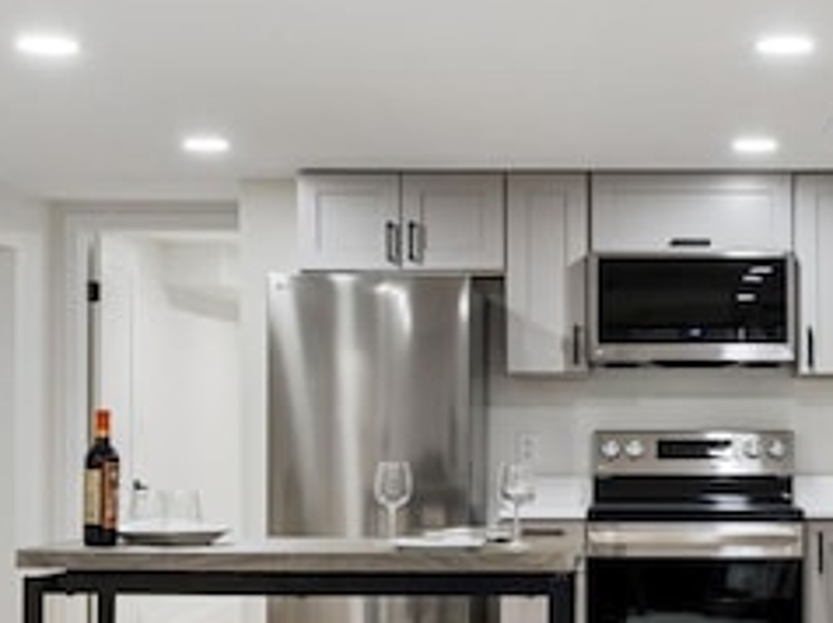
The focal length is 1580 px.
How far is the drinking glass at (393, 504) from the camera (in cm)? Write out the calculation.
Endpoints: (393, 460), (393, 538)
Actual span ≈ 19.7 cm
Span in pixels = 538 − 460 = 78 px
Depth = focal length × actual span / span in pixels = 1580 × 19.7 / 78 = 399.1 cm
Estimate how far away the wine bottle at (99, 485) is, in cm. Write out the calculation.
Endpoints: (103, 408), (100, 545)
Actual span ≈ 31.9 cm
Span in pixels = √((103 − 100)² + (545 − 408)²) = 137 px
Depth = focal length × actual span / span in pixels = 1580 × 31.9 / 137 = 367.9 cm
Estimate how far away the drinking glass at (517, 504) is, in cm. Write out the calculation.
Endpoints: (519, 462), (515, 539)
Actual span ≈ 20.0 cm
Span in pixels = √((519 − 515)² + (539 − 462)²) = 77 px
Depth = focal length × actual span / span in pixels = 1580 × 20.0 / 77 = 410.4 cm
